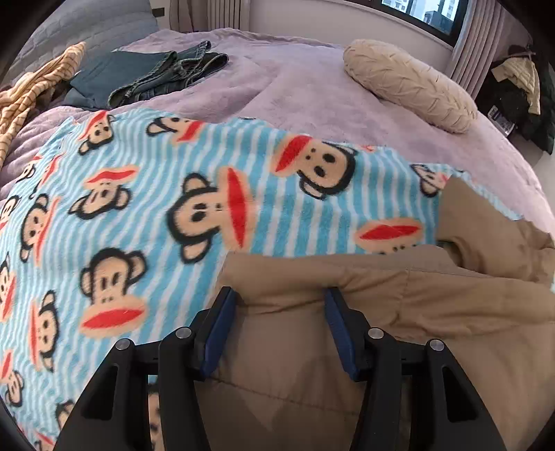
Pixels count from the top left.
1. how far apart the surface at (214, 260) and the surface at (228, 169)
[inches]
3.1 in
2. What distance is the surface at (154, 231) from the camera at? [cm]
14.5 cm
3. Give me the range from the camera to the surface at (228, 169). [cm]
17.2 cm
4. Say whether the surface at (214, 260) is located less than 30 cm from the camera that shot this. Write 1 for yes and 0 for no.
1
